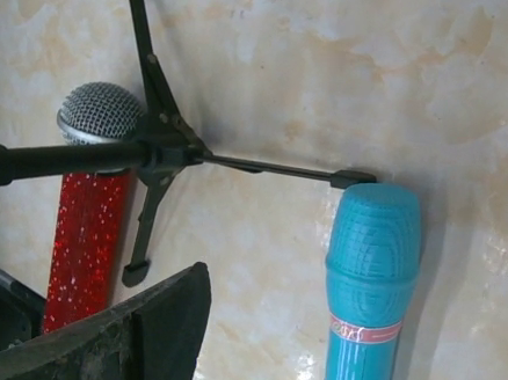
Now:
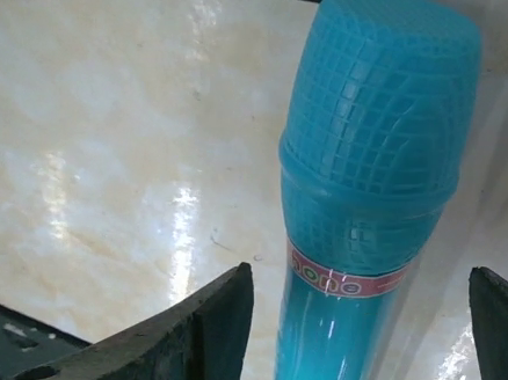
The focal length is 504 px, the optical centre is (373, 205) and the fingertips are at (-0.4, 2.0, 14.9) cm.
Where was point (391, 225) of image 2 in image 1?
[372, 294]
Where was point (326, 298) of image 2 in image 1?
[346, 343]
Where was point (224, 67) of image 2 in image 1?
[309, 223]
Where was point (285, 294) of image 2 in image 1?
[327, 345]
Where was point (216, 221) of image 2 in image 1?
[299, 315]
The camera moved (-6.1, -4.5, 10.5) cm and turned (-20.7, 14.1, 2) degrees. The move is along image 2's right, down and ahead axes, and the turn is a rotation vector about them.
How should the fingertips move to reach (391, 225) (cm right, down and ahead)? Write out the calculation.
Same point in image 1: (372, 294)
Lens distortion: small
With the camera's turn undone = (372, 294) rotated by (20.7, -14.1, -2) degrees = (244, 111)
Disparity in x = 244 - 391 = -147 px
Pixels from centre = 244 - 373 = -129 px
Depth = (focal length * move right - pixels from centre * move ahead) / disparity = (504 * (-6.1) - (-129) * 10.5) / (-147) = (-3074.4 - (-1354.5)) / (-147) = -1719.9 / (-147) = 11.7 cm
Right of the camera = (x - centre x) * depth / focal length = (391 - 373) * 11.7 / 504 = 0.4 cm
Down from the camera = (y - centre y) * depth / focal length = (225 - 205) * 11.7 / 504 = 0.5 cm
Offset = (right, down, depth) - fingertips = (0.4, 0.5, 11.7) - (-0.4, 2.0, 14.9) = (0.8, -1.5, -3.2) cm
Would closing now pinch that exact spot? no
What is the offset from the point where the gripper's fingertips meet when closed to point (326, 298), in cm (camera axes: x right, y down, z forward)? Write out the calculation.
Same point in image 1: (346, 343)
Lens distortion: small
With the camera's turn undone = (346, 343) rotated by (20.7, -14.1, -2) degrees = (221, 162)
Disparity in y = 162 - 298 = -136 px
Pixels from centre = 162 - 205 = -43 px
Depth = (focal length * move down - pixels from centre * move ahead) / disparity = (504 * (-4.5) - (-43) * 10.5) / (-136) = (-2268 - (-451.5)) / (-136) = -1816.5 / (-136) = 13.4 cm
Right of the camera = (x - centre x) * depth / focal length = (326 - 373) * 13.4 / 504 = -1.2 cm
Down from the camera = (y - centre y) * depth / focal length = (298 - 205) * 13.4 / 504 = 2.5 cm
Offset = (right, down, depth) - fingertips = (-1.2, 2.5, 13.4) - (-0.4, 2.0, 14.9) = (-0.8, 0.5, -1.5) cm
Would closing now pinch that exact spot? yes
